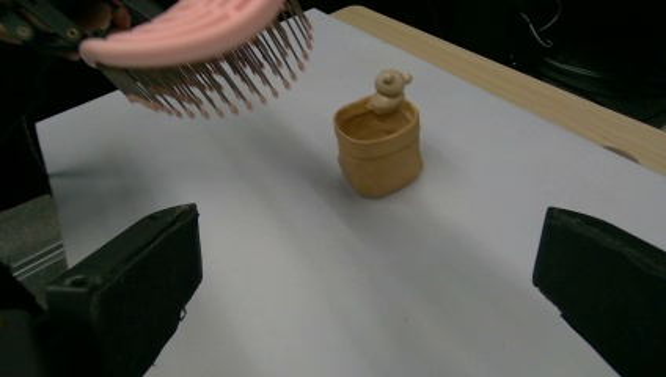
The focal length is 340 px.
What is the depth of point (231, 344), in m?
0.27
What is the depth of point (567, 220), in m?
0.08
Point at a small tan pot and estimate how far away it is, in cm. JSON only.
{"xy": [379, 146], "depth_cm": 29.0}
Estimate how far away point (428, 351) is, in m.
0.25
